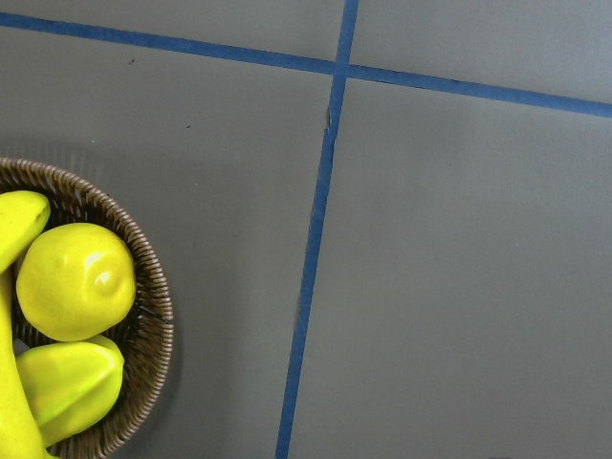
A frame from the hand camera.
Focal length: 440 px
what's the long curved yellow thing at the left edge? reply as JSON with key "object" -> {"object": "banana"}
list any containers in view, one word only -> basket
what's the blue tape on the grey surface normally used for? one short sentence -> It's normally used for marking out or masking off areas.
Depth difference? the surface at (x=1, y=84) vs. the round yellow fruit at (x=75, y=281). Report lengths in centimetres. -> The surface at (x=1, y=84) is 6.5cm farther back.
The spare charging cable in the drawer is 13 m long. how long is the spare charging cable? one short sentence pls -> The spare charging cable is 13 m long.
